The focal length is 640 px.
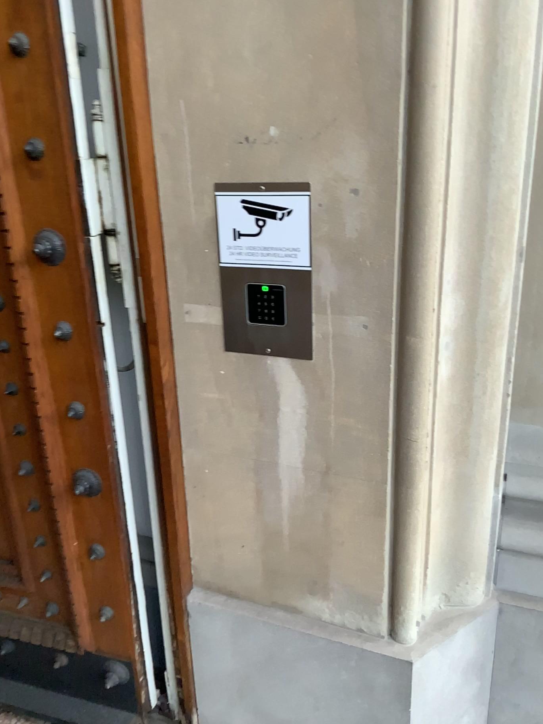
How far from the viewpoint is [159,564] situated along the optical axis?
177 cm

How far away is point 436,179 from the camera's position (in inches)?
43.9

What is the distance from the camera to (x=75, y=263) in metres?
1.33

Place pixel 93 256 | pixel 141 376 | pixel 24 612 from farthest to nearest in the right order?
1. pixel 24 612
2. pixel 141 376
3. pixel 93 256

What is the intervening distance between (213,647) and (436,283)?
1091 millimetres

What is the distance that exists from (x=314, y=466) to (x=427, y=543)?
306mm

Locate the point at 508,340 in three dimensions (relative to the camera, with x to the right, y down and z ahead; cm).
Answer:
(50, -5, 135)

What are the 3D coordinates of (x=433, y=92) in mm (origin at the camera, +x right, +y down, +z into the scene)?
(271, -449, 1053)

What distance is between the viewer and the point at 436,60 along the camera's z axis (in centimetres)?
104

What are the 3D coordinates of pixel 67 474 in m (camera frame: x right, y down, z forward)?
(-0.49, 0.27, 1.52)

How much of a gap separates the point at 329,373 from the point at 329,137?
0.45 meters

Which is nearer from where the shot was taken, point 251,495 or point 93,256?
point 93,256

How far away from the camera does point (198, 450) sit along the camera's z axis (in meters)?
1.49

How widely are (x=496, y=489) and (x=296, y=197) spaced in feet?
2.83

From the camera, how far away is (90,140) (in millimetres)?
1426

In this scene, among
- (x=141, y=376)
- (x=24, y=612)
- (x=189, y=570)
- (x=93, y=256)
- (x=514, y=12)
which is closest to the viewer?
(x=514, y=12)

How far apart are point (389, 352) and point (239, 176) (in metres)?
0.44

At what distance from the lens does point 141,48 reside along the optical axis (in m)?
1.20

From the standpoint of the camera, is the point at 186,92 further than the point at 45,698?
No

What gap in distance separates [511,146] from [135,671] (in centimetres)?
157

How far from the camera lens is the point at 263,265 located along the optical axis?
126 cm

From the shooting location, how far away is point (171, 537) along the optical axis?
1.60m

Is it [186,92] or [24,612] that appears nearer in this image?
[186,92]
